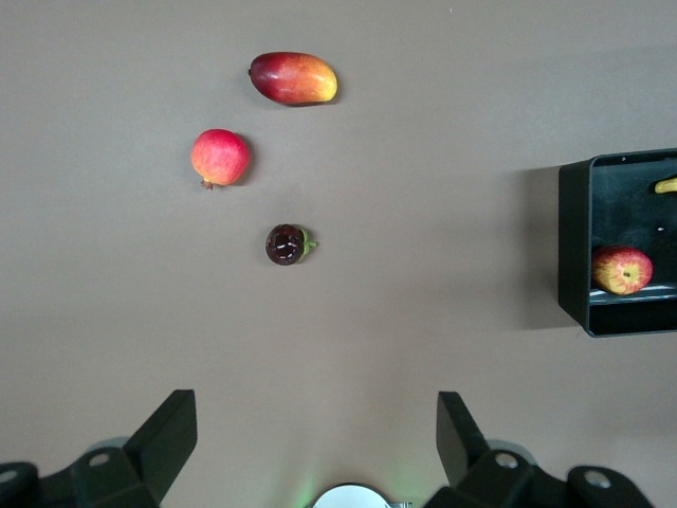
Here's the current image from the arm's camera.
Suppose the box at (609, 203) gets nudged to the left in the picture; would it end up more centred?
yes

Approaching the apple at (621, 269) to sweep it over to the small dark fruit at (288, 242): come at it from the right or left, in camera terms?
right

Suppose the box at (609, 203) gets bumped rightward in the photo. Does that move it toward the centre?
no

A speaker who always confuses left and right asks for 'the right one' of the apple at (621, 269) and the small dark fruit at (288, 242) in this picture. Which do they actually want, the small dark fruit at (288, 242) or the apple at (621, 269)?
the small dark fruit

